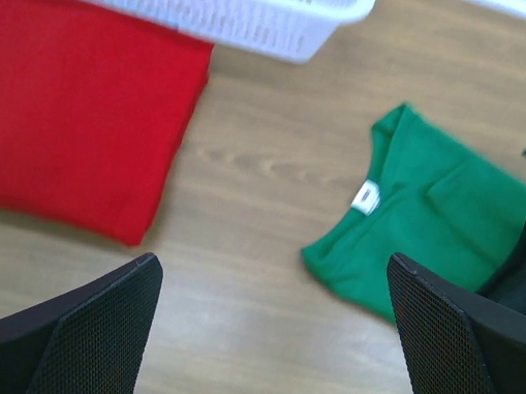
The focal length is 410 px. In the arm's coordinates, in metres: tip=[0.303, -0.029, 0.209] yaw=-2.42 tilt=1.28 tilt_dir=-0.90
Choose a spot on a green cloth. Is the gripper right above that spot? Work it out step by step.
Green cloth: pixel (450, 212)
Spot straight below the gripper: (236, 329)
Gap right in the picture ≈ 0.196 m
Gap up in the picture ≈ 0.111 m
Picture right, in the arm's axes = (cos(yaw), sin(yaw)) = (cos(-2.42), sin(-2.42)) = (-0.751, -0.661)
Picture up, in the arm's axes = (-sin(yaw), cos(yaw)) = (0.661, -0.751)
Move = gap right × picture right + gap up × picture up = 0.196 × (-0.751, -0.661) + 0.111 × (0.661, -0.751) = (-0.074, -0.213) m
Goal = tip + move = (0.303, -0.029) + (-0.074, -0.213) = (0.229, -0.242) m
Distance to move = √((-0.074)² + (-0.213)²) = 0.225 m
Lined up (within 0.02 m)? 0.225 ≥ 0.02, so no
